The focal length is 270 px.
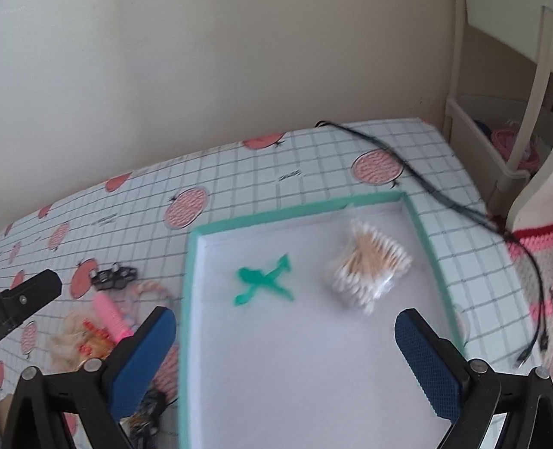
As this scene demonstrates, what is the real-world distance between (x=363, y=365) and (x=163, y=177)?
39.0cm

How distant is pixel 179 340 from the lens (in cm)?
23.8

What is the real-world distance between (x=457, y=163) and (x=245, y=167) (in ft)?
0.986

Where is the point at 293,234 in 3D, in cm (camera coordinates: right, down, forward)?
(1.8, 1.0, 27.8)

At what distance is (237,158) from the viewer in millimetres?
387

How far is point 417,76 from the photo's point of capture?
371mm

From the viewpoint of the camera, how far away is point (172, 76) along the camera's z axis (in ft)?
1.246

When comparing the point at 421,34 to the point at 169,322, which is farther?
the point at 421,34

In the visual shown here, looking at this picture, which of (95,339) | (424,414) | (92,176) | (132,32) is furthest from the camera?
(92,176)

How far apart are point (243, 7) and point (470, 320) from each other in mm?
487

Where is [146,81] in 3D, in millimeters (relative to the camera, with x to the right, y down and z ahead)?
(-231, -254, 378)

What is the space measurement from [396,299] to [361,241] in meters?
0.062

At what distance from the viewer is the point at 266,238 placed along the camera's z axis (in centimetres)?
28.3

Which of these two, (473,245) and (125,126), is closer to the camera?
(473,245)

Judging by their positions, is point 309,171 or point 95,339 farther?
point 309,171

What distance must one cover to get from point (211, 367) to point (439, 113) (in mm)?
560

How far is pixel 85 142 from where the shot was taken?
0.456m

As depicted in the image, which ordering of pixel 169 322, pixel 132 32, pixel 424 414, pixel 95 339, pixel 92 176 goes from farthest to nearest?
1. pixel 92 176
2. pixel 132 32
3. pixel 95 339
4. pixel 424 414
5. pixel 169 322

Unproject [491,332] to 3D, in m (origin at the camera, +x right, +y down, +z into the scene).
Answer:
(0.200, 0.099, 0.170)

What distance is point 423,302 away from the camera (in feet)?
0.671

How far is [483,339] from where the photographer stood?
0.557 feet

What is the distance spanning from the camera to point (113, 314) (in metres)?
0.243

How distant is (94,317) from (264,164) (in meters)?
0.309
